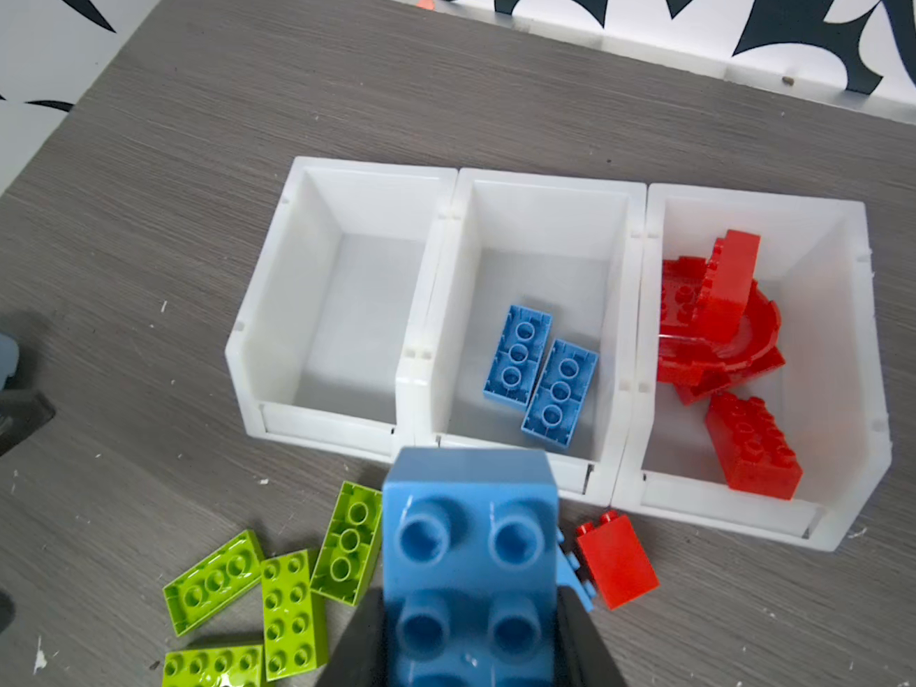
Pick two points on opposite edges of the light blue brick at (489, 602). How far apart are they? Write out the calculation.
Actual size ≈ 3.0 cm
Edge pixels: (384, 602), (556, 602)
Size in the image = 556 - 384 = 172 px
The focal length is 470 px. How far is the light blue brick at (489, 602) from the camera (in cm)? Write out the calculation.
Distance from the camera = focal length · actual size / size in the image = 470 · 3.0 / 172 = 8.2 cm
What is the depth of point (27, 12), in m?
0.50
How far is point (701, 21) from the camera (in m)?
0.41
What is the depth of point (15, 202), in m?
0.47
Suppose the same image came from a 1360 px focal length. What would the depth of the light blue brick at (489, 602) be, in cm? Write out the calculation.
Distance from the camera = focal length · actual size / size in the image = 1360 · 3.0 / 172 = 23.7 cm
